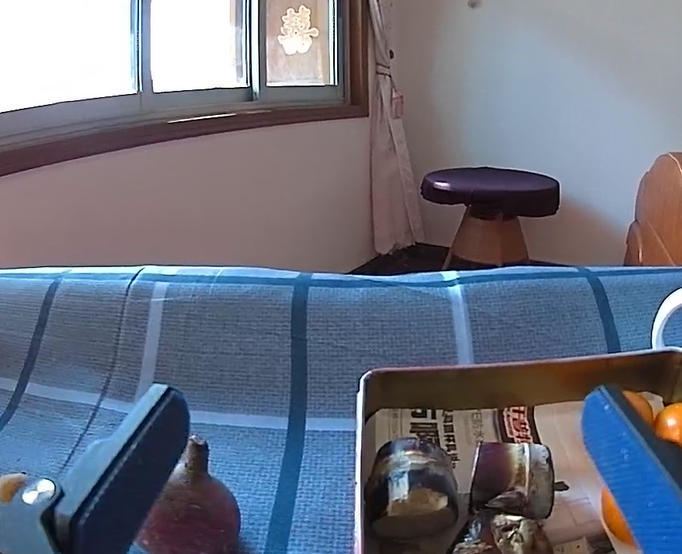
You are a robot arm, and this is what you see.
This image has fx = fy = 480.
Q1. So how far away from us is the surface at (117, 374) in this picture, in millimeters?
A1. about 299 millimeters

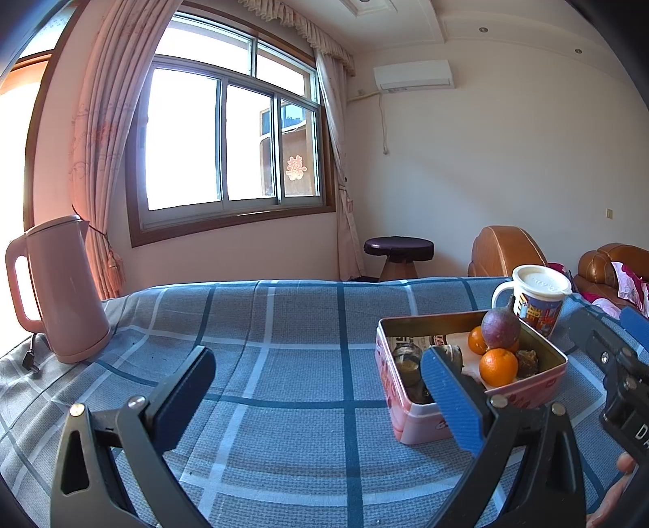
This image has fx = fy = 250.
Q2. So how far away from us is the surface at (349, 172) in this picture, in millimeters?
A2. about 2464 millimeters

